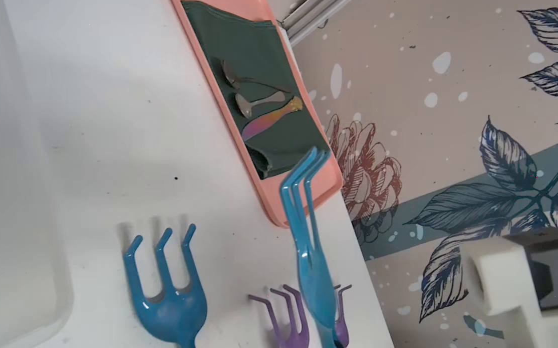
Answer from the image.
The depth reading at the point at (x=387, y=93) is 702 millimeters.
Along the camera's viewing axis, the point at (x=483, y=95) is 612 millimeters out.
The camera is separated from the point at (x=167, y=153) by 353 millimeters.
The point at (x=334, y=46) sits 762 millimeters from the camera.
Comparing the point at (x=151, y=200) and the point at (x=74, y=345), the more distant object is the point at (x=151, y=200).
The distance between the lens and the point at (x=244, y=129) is 469 millimeters.
